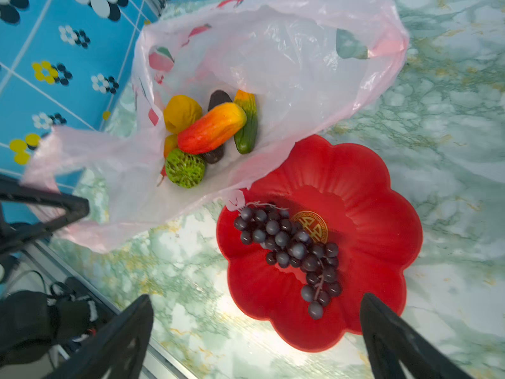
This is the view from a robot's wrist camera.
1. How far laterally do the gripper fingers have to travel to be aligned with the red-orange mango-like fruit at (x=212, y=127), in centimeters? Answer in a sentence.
Lining my fingers up with the red-orange mango-like fruit at (x=212, y=127) takes a sideways move of 6.3 cm to the left.
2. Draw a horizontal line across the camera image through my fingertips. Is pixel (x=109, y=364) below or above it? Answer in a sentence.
In the camera image, pixel (x=109, y=364) is below the fingertips.
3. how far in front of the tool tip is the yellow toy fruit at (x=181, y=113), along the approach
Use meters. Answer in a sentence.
Only counting the approach direction, the yellow toy fruit at (x=181, y=113) is forward of the fingertip plane by 0.310 m.
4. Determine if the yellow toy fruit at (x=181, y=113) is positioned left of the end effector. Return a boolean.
true
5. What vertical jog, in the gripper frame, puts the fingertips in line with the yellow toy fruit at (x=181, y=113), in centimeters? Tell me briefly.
You'd move 3.1 cm up.
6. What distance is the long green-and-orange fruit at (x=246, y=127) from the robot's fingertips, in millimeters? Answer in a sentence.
The Euclidean distance from the gripper fingertips to the long green-and-orange fruit at (x=246, y=127) is 309 mm.
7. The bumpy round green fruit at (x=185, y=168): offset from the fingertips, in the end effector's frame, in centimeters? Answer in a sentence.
It's 11.6 cm to the left, 5.1 cm down and 27.9 cm forward.
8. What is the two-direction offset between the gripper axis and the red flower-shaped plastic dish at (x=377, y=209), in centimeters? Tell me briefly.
Go 16.0 cm to the right and 5.9 cm down.
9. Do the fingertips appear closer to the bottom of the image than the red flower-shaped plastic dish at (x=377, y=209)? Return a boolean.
True.
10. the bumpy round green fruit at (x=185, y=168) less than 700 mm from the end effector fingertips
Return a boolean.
true
